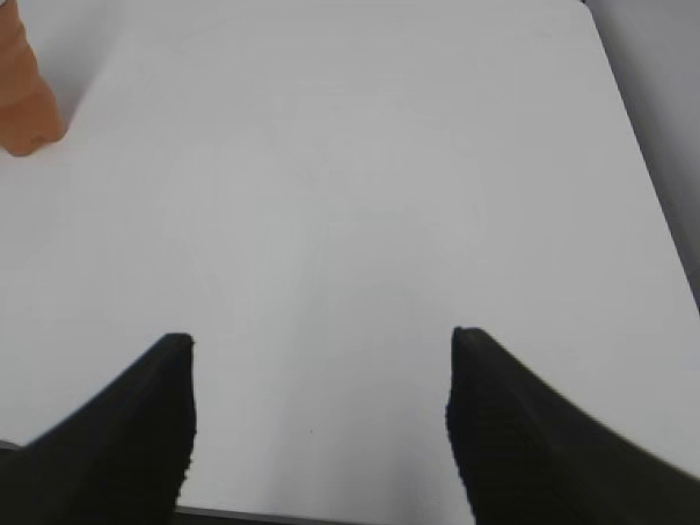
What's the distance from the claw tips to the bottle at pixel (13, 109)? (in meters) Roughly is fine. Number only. 0.40
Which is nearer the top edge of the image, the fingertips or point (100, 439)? the fingertips
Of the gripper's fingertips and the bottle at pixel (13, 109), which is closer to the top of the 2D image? the bottle at pixel (13, 109)
